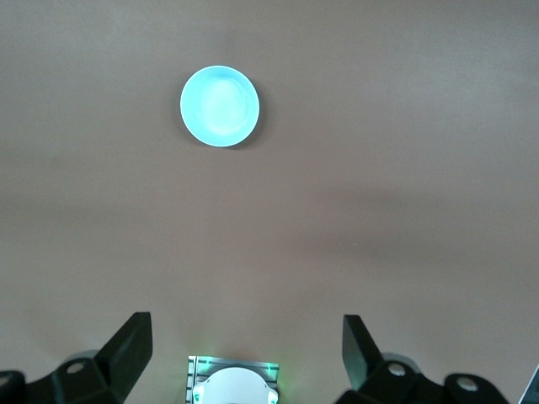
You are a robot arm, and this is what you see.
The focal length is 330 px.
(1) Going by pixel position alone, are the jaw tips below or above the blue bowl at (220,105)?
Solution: below
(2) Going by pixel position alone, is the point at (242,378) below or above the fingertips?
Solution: below
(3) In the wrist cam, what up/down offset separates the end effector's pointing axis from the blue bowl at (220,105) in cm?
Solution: 17.5 centimeters up
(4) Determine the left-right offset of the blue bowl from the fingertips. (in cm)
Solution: 6.9 centimeters to the left
